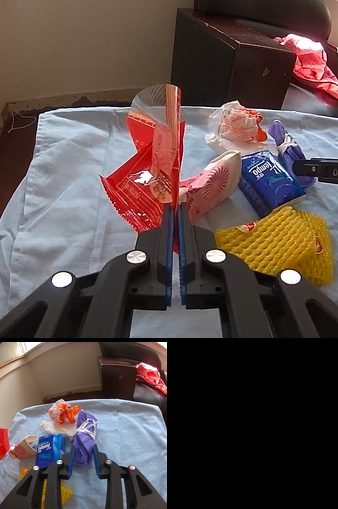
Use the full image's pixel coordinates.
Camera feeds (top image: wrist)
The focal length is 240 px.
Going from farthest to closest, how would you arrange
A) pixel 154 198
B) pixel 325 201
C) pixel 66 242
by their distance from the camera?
pixel 325 201
pixel 66 242
pixel 154 198

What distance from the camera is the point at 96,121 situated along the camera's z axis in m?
0.301

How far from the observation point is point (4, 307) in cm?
12.5

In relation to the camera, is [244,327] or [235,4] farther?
[235,4]

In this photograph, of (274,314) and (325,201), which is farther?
(325,201)

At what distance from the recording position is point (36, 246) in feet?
0.574

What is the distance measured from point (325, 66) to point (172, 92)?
1.210 meters

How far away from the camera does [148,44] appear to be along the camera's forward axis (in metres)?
1.089

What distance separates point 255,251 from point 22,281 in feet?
0.610

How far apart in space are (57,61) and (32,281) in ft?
3.840

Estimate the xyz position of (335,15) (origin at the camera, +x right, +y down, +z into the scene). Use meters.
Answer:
(1.141, -1.028, 1.080)

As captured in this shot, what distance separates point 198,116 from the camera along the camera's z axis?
32.6 centimetres

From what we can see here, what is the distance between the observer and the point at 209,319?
0.152 meters

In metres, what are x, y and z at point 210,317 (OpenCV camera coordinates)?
(0.030, 0.112, 0.153)

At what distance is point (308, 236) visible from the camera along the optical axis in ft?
0.555

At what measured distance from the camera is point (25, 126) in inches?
43.07

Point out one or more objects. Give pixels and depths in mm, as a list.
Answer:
- red wrapper (157, 155): 139 mm

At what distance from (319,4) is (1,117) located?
181.3 cm
